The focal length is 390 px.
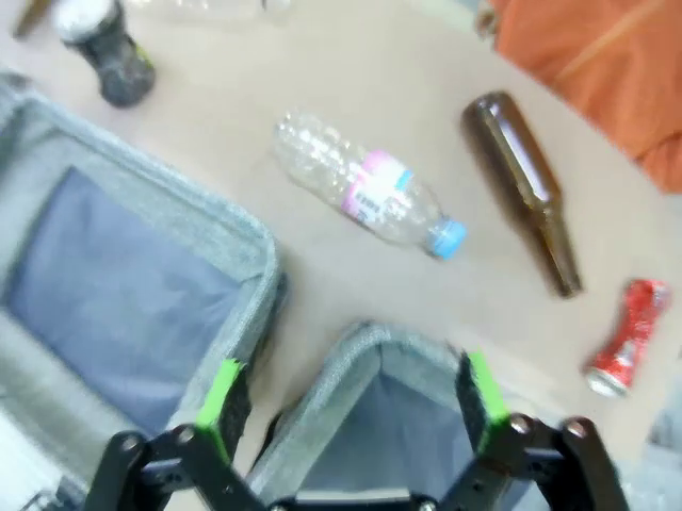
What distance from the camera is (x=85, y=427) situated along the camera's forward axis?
255mm

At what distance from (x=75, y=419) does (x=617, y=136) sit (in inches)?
26.33

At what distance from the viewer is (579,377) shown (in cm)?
32.1

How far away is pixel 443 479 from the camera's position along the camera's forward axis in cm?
29.6

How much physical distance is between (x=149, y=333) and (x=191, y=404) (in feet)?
0.230

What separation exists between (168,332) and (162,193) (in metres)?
0.117

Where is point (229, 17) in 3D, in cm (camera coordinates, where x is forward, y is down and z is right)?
(34.1, -26.2, -11.9)

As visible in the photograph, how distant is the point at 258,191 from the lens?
324mm

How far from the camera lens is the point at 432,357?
0.230 m

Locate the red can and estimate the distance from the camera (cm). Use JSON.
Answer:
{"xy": [623, 339], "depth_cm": 29.9}

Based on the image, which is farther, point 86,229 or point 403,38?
point 403,38

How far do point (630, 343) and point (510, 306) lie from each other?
13.0 cm

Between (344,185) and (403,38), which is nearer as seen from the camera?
(344,185)

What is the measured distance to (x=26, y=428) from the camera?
0.626ft

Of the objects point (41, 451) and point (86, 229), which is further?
point (86, 229)

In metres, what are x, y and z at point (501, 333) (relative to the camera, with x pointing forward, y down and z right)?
(0.322, 0.063, 0.143)

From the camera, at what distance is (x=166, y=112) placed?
0.326 metres

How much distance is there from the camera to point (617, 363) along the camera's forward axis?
28.2cm
